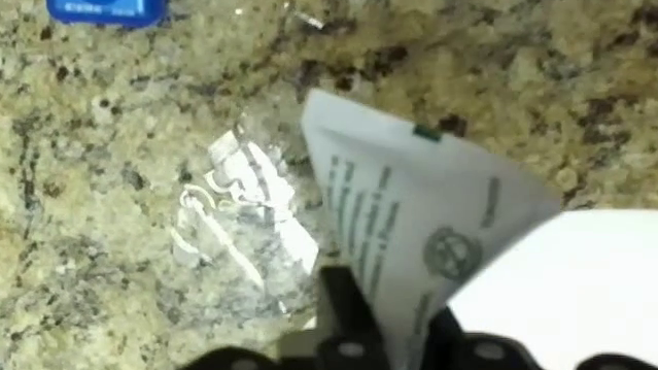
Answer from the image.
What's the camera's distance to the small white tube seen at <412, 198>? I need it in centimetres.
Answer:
15.5
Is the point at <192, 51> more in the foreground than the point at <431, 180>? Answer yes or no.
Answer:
No
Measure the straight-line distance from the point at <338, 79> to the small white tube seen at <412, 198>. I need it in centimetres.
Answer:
12.2
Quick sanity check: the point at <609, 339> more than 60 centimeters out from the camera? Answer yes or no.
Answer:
No
